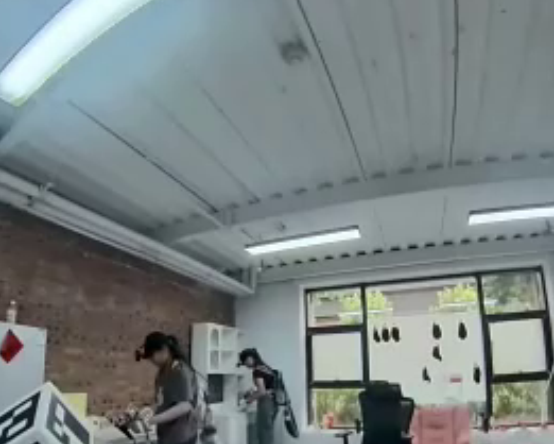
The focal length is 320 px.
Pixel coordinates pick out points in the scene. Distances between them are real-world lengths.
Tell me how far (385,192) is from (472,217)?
828 mm

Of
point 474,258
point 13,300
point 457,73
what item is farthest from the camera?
point 474,258

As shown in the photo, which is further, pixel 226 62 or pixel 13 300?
pixel 13 300

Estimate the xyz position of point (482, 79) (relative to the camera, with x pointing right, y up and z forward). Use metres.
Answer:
(1.237, 0.959, 1.820)

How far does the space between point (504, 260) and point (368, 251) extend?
6.666 ft

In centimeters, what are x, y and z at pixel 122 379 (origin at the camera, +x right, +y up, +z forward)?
(-169.7, -157.4, 298.1)

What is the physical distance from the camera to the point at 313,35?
5.632ft

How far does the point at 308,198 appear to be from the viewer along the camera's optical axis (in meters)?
3.075

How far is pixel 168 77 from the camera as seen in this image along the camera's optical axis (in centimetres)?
195.9

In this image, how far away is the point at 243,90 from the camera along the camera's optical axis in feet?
6.815

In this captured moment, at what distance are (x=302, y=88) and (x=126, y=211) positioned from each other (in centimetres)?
233.3

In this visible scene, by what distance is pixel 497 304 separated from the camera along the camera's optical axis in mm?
3864

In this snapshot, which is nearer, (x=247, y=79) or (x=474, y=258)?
(x=247, y=79)

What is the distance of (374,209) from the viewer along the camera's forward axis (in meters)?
3.441

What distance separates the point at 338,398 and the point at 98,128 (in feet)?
14.285

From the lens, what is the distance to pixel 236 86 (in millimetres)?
2046

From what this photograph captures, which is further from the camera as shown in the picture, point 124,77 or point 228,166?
point 228,166

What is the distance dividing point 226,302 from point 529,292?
182.06 inches

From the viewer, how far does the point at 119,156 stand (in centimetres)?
260.0

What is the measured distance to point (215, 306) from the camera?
474.2cm

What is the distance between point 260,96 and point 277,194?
3.951 feet

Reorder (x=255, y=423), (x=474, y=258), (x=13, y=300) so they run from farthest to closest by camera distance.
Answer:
(x=474, y=258) → (x=255, y=423) → (x=13, y=300)

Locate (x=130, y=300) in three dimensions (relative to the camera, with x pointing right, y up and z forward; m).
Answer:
(-1.651, -0.808, 3.392)
